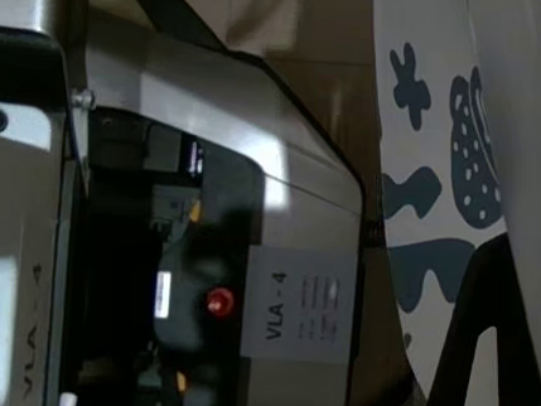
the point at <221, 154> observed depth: 0.799 m.
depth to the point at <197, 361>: 0.786 m.
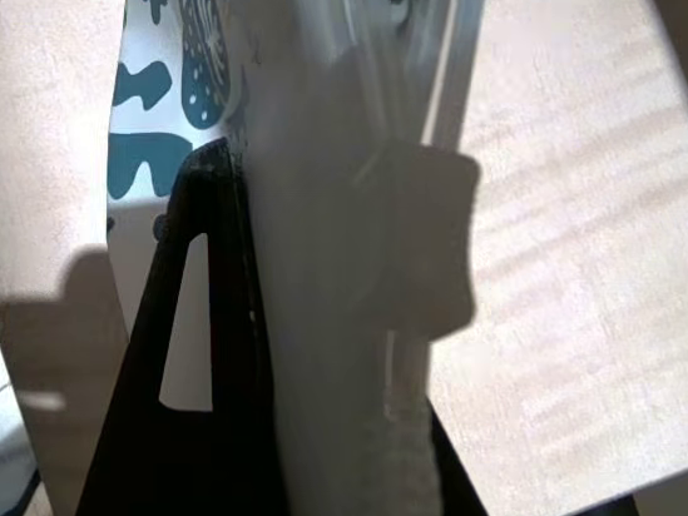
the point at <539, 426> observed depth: 0.238 m.
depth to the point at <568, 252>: 0.242 m.
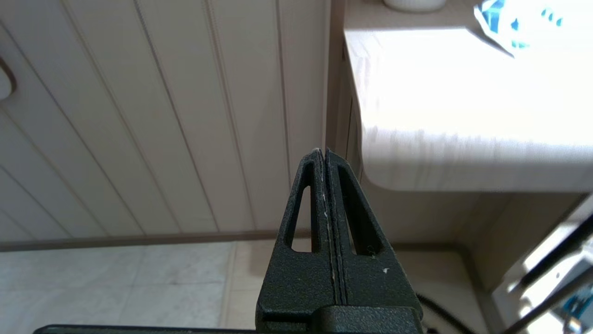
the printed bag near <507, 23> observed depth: 0.342 m.
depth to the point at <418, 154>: 0.251 m.
